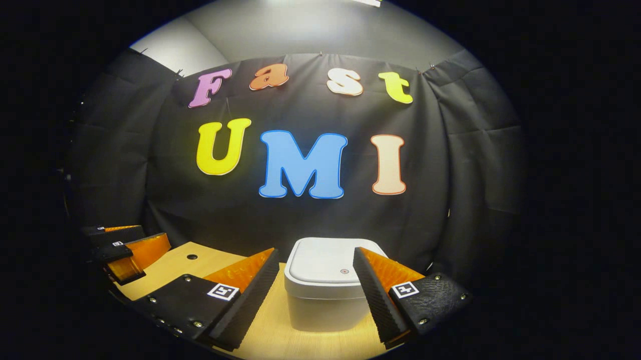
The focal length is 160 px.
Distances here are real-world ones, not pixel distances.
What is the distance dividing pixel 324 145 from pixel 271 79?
479 mm

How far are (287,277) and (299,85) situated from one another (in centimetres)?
80.0

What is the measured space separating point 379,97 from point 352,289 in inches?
32.70

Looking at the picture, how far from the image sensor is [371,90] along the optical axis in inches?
24.57

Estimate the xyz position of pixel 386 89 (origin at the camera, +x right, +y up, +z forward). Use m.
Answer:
(0.370, 0.558, 0.625)

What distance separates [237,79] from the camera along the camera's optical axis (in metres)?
0.586

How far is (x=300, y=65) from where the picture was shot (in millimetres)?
611

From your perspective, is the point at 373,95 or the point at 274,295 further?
the point at 373,95

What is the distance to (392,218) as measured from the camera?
624 mm

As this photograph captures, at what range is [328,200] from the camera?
61.3 centimetres

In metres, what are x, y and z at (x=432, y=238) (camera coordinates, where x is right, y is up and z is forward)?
(0.614, -0.318, 0.617)

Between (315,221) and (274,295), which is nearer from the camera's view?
(274,295)

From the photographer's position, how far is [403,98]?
2.046ft

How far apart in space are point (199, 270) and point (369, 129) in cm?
96.2

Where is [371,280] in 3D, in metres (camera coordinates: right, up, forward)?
(0.040, -0.077, 0.088)

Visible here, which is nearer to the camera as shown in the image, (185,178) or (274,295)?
(274,295)

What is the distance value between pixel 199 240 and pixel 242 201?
364 mm

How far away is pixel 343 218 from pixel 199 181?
652mm

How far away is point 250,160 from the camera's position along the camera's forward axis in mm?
598

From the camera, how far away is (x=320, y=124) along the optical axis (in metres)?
0.612

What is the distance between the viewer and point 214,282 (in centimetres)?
6.4
